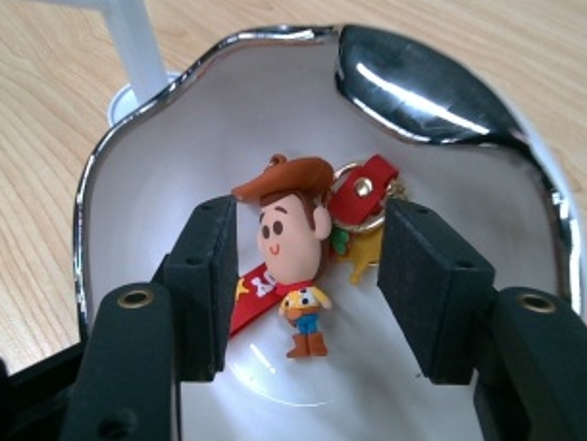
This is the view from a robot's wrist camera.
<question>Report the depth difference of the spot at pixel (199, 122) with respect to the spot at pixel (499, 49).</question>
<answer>Around -5.0 inches.</answer>
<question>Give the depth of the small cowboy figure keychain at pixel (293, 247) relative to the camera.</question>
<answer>Around 5.8 inches.</answer>
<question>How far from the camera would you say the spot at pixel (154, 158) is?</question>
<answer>Around 5.5 inches.</answer>
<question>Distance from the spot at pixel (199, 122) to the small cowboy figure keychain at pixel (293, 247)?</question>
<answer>Around 2.1 inches.</answer>
